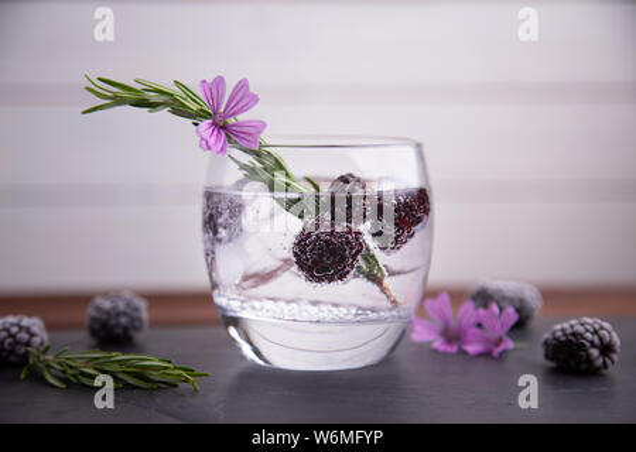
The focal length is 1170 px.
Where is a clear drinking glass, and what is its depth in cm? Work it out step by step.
Position in the image: (320, 252)
Edge pixels: (240, 348), (413, 141)
Size in the image = sqrt((413 - 240)**2 + (348 - 141)**2) = 270 px
True size ~ 9.5 cm
Distance = focal length * true size / size in the image = 1170 * 9.5 / 270 = 41.2 cm
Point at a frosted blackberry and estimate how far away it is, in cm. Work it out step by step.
Position in the image: (583, 345)
Edge pixels: (543, 345), (619, 346)
Size in the image = sqrt((619 - 543)**2 + (346 - 345)**2) = 76 px
True size ~ 2.8 cm
Distance = focal length * true size / size in the image = 1170 * 2.8 / 76 = 43.1 cm
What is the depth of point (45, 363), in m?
0.418
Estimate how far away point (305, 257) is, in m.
0.401
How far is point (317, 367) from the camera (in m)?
0.422
